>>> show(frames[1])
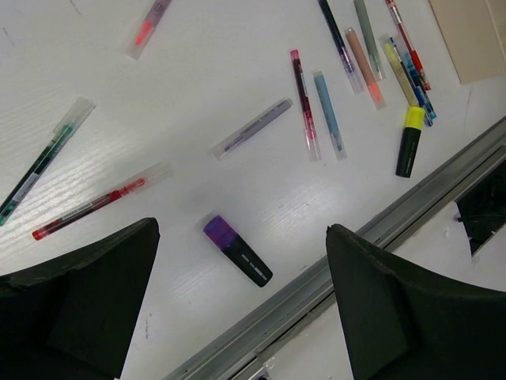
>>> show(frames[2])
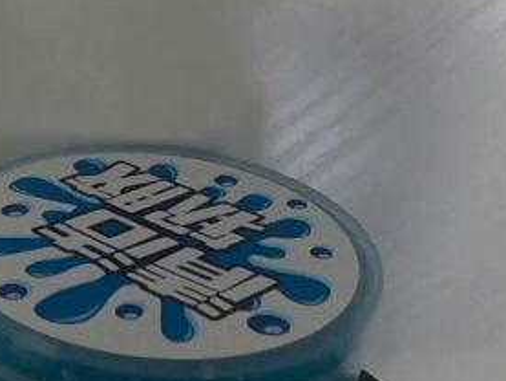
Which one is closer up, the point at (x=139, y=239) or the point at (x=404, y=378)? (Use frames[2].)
the point at (x=139, y=239)

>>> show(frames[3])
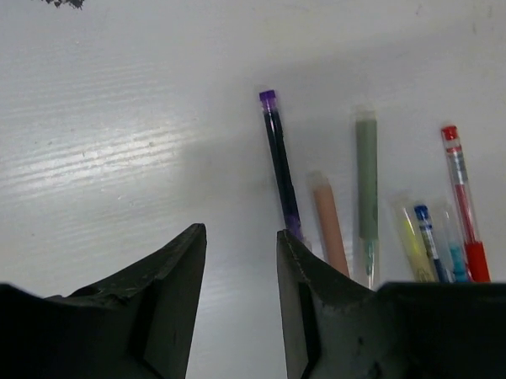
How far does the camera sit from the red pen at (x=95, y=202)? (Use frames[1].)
30.8 cm

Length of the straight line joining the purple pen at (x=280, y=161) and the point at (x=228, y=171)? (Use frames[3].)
3.2 cm

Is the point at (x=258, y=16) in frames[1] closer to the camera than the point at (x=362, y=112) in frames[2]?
nope

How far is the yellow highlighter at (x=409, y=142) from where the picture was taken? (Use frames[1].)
45.8 cm

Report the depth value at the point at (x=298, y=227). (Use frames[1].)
40.5 cm

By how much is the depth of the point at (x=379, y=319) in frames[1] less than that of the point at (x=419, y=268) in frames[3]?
13.7 cm

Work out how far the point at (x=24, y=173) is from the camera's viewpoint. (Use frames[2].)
11.9 cm

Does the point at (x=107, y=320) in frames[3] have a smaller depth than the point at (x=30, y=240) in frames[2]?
yep

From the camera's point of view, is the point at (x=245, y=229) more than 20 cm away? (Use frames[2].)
nope

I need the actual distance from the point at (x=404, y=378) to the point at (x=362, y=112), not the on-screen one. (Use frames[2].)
6.7 cm

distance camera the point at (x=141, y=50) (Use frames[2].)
12.4 cm

